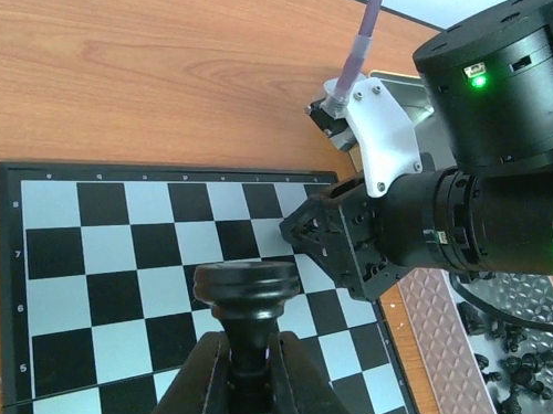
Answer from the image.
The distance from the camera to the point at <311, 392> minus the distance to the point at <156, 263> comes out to -214 mm.
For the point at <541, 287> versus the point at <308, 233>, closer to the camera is the point at <308, 233>.
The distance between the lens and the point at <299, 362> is 77 mm.
